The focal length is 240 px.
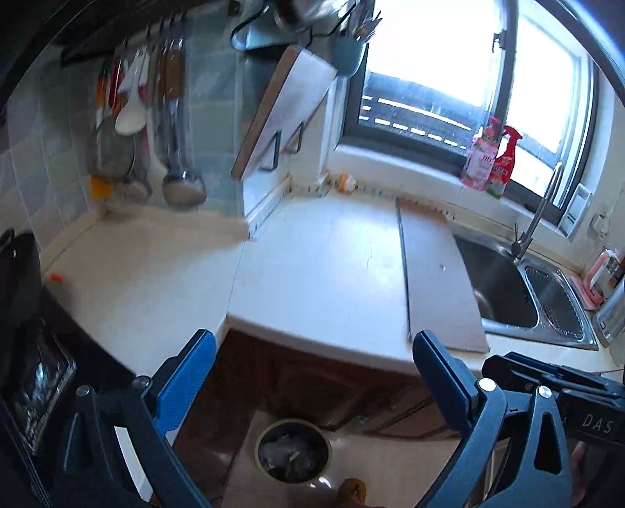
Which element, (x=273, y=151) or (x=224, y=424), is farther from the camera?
(x=224, y=424)

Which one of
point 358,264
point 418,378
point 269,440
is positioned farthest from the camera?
point 269,440

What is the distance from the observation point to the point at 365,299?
1.295 ft

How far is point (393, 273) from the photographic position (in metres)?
0.451

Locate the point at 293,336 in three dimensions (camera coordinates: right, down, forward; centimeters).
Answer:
(-2.5, 10.4, 33.5)

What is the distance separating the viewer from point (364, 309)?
37.9 centimetres

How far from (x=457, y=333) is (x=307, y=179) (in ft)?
1.785

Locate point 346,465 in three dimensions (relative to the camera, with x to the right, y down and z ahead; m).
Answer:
(0.142, 0.804, 0.708)

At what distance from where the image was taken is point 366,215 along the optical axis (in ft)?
2.016

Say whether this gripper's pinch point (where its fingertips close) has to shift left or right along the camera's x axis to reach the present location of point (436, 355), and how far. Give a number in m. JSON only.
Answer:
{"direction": "right", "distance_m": 0.052}

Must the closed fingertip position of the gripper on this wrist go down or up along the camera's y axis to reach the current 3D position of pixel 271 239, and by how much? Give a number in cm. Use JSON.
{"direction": "up", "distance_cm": 8.7}

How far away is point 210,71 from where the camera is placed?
283 mm

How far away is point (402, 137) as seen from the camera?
0.727 meters

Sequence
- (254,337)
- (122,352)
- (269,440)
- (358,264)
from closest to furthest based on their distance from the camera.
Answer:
(122,352) < (254,337) < (358,264) < (269,440)

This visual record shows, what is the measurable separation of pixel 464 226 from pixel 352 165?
0.424 meters

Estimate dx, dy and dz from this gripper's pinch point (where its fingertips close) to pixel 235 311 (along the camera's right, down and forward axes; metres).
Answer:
(-0.114, 0.037, 0.220)

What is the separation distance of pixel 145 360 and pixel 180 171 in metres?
0.351

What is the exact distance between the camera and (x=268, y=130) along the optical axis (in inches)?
12.68

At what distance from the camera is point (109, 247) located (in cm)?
42.3

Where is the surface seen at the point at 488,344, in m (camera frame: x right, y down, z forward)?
(0.325, 0.145, 0.333)

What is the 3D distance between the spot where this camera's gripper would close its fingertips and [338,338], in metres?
0.220

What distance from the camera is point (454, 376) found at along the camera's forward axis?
0.069 m

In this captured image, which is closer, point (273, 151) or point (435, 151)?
point (273, 151)

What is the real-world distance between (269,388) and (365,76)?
1017 millimetres

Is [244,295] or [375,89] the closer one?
[244,295]

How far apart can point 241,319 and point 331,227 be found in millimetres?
306

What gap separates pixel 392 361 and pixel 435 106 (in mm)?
831
